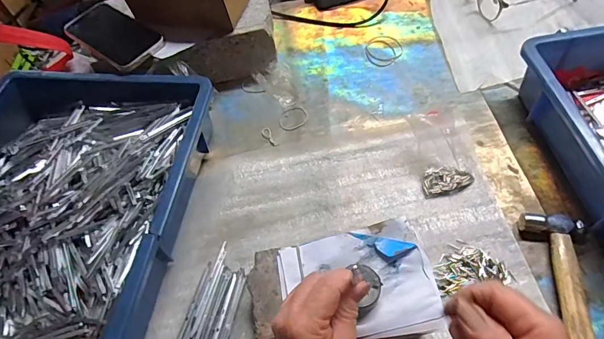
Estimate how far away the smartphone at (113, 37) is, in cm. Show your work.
Edges: (79, 14), (152, 59)
Physical span across the view ≈ 11.6 cm
Span in the image = sqrt((152 - 79)^2 + (59 - 14)^2) = 86 px
Focal length ≈ 390 px
Depth = focal length * physical span / span in the image = 390 * 11.6 / 86 = 52.6 cm
